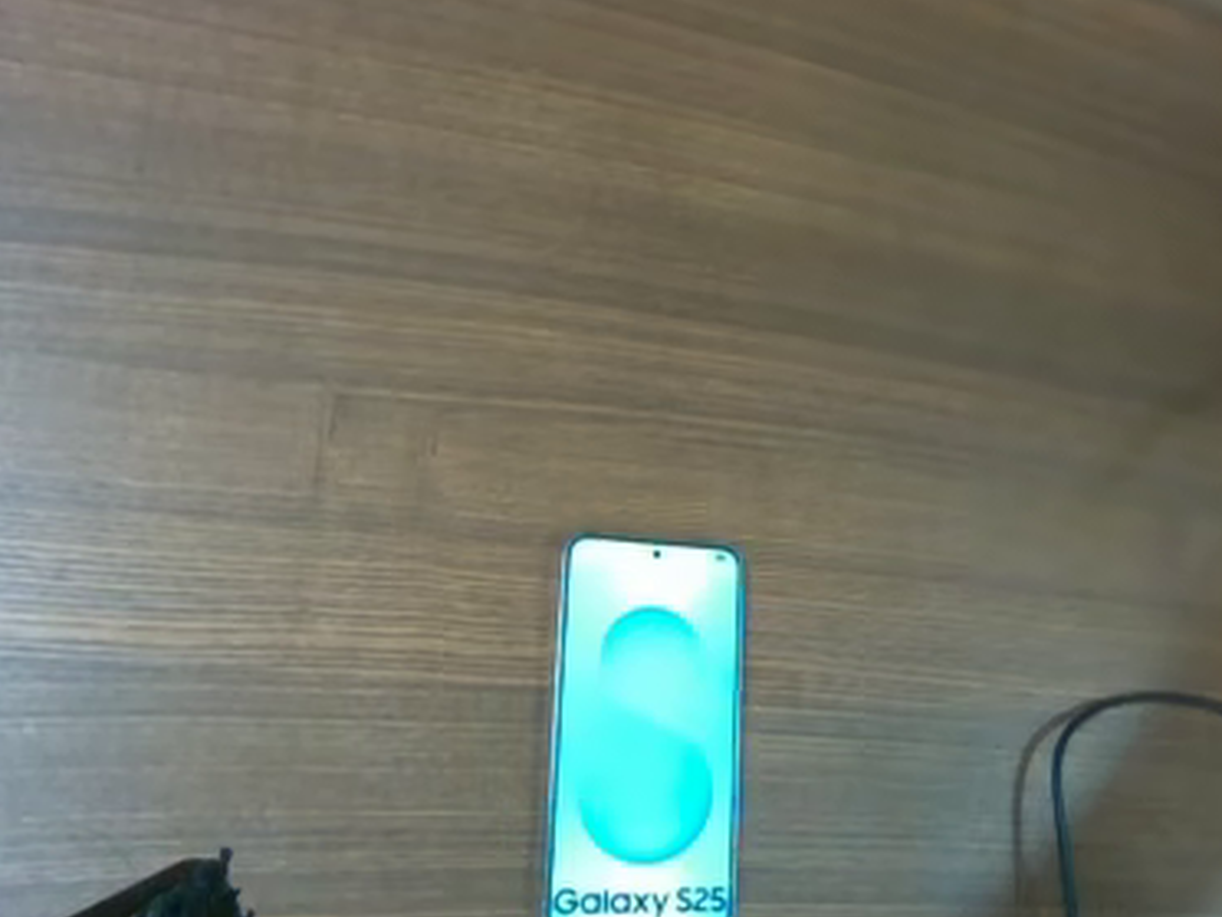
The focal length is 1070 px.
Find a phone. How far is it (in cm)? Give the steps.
Location: (645, 764)
Edges: (554, 735), (738, 742)
Size in the image = sqrt((738 - 554)**2 + (742 - 735)**2) = 184 px
True size ~ 7.0 cm
Distance = focal length * true size / size in the image = 1070 * 7.0 / 184 = 40.7 cm
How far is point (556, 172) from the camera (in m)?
0.43
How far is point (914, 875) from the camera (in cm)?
43.3
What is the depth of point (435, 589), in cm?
38.9
